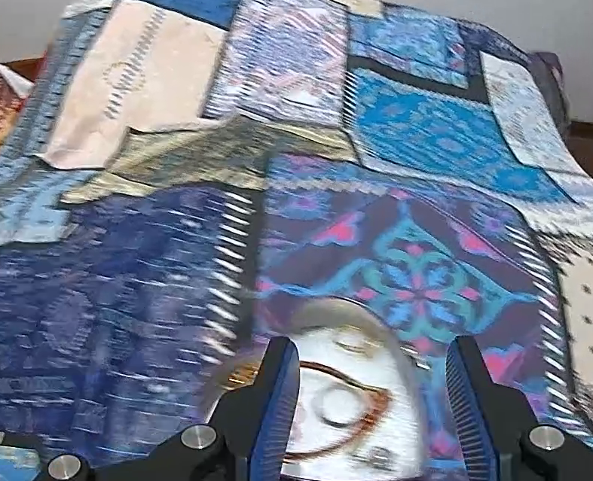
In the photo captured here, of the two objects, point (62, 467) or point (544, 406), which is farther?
point (544, 406)

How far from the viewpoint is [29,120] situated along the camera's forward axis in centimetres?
44.7

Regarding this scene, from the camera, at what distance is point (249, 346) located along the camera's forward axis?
0.234 m

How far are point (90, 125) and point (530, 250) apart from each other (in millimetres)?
434

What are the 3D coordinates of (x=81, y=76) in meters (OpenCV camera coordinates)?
(-0.255, -0.184, 0.472)

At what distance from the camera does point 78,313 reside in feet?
0.758

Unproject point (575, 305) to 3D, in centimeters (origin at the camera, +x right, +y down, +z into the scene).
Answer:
(18.7, 4.6, 27.1)

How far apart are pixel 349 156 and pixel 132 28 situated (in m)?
0.367

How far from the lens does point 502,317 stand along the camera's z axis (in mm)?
256

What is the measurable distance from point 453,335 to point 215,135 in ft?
0.977

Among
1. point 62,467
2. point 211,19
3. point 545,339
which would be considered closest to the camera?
point 62,467

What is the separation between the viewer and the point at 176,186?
0.307 m

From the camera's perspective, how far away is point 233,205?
30.0cm

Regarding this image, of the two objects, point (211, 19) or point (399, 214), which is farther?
point (211, 19)

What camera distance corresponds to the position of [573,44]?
55.81 inches

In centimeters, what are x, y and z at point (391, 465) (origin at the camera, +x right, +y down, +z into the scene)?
(3.5, 9.2, 16.9)

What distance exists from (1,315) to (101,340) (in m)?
0.090

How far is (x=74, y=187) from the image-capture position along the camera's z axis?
339 millimetres

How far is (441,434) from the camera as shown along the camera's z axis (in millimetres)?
210

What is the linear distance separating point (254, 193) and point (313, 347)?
0.431 ft

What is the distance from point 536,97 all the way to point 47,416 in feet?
2.515

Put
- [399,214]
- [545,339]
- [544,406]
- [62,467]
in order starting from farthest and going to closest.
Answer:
1. [399,214]
2. [545,339]
3. [544,406]
4. [62,467]
